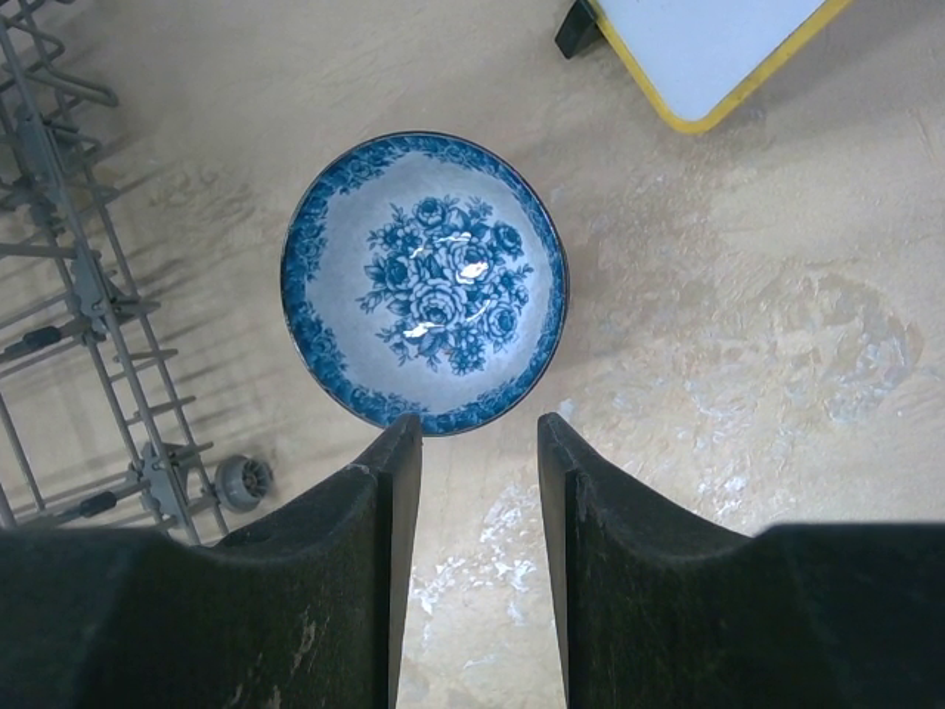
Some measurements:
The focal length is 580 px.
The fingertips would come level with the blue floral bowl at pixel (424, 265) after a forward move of 4.8 inches.
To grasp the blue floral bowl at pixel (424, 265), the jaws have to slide left.
